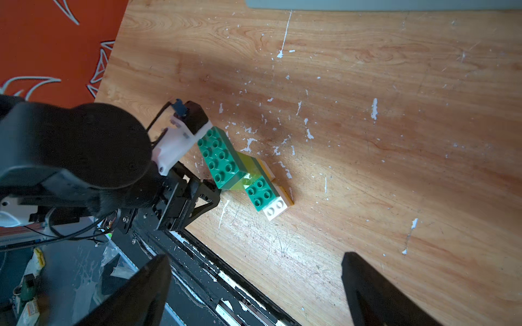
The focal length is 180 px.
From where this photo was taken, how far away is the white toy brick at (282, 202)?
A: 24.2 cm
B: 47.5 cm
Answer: A
